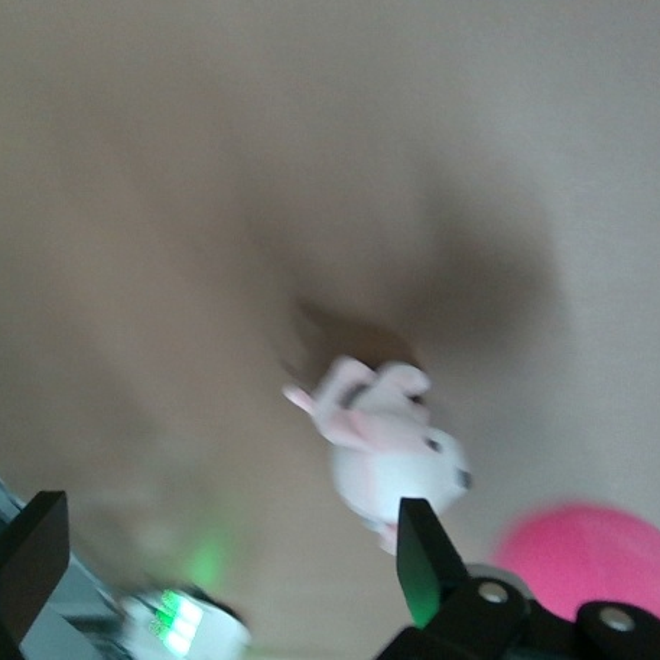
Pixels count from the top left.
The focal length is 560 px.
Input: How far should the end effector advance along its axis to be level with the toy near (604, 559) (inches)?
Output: 3.4 in ahead.
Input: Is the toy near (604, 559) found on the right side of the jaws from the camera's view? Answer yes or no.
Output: yes
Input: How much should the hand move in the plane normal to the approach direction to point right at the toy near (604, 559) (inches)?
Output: Shift 6.5 in to the right and 2.2 in down.
